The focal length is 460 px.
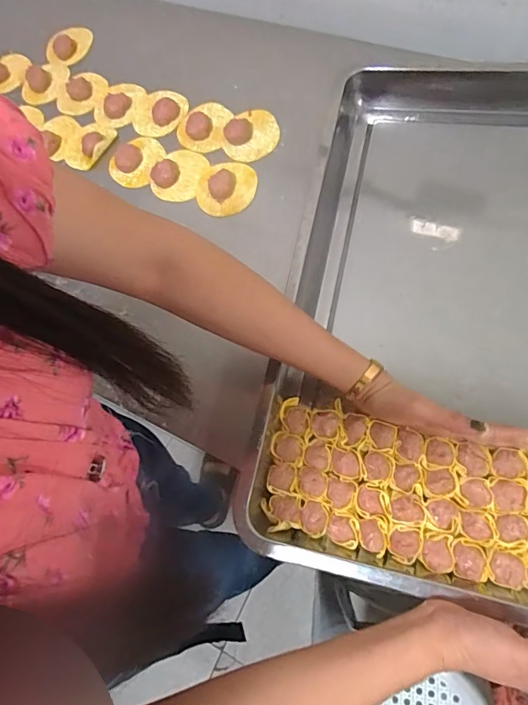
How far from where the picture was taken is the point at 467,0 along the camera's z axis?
564mm

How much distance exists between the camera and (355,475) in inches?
17.40

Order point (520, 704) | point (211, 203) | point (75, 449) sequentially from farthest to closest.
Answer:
point (520, 704) > point (211, 203) > point (75, 449)

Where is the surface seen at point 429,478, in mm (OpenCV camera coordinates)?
(156, 117, 426)

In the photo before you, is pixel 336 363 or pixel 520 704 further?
pixel 520 704

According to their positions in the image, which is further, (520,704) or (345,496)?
(520,704)

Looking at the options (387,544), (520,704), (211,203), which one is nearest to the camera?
(387,544)

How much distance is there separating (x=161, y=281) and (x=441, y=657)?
13.66 inches

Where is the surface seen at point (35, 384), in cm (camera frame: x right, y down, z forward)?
(-11.2, 1.5, 23.2)

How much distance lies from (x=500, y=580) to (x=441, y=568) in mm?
49

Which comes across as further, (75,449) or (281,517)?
(281,517)

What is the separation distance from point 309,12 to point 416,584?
78.4 centimetres

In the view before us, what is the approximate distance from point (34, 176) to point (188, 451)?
1.130 meters

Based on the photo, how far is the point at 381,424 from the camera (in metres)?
0.447

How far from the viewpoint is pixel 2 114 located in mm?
240

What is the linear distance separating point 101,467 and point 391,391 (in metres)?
0.239

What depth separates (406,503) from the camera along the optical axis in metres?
0.422

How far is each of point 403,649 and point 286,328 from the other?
10.10 inches

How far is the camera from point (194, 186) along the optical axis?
626 mm

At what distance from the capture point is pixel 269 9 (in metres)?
0.720

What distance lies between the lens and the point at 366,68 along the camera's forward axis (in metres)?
0.564

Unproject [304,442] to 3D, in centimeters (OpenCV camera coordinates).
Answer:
(4.2, 8.9, 46.1)

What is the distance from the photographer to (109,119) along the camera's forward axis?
2.253 ft
